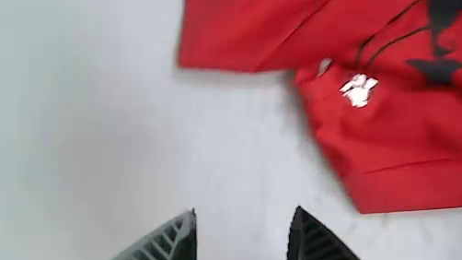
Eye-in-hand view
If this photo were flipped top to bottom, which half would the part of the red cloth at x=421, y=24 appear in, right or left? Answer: Right
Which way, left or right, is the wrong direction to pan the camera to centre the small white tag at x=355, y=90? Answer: Left
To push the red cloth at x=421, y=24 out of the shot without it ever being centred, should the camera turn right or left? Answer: Left
